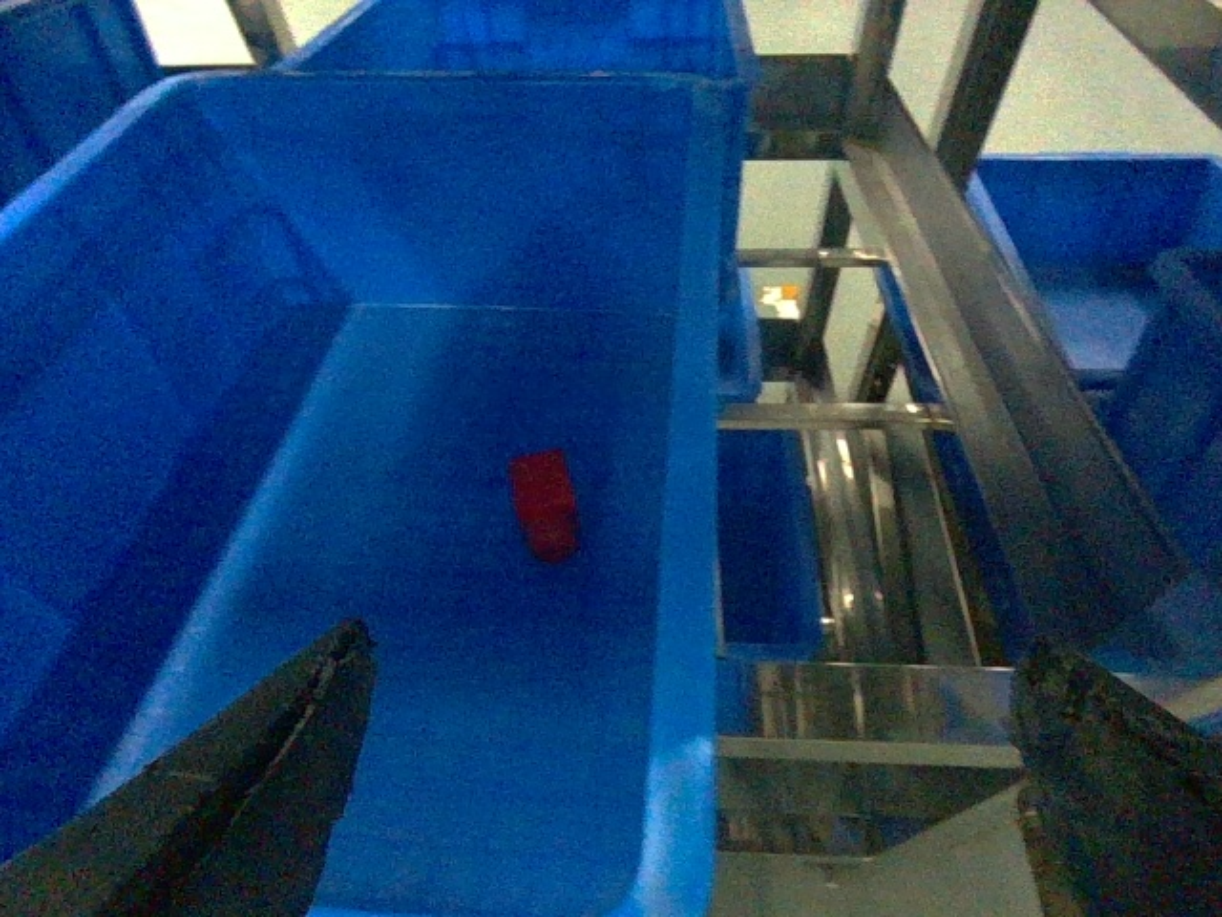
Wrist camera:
- Tell me which of the blue box near (294,319) and the red block near (545,501) is more distant from the lens.
- The farther one is the blue box.
- Along whichever side is longest, how long is the red block near (545,501) in millimeters? No need to be exact.
- It comes to about 59 mm.
- will need to grip the red block near (545,501), how wide is it
Measure in millimeters. No need to be exact.
- My estimate is 30 mm.
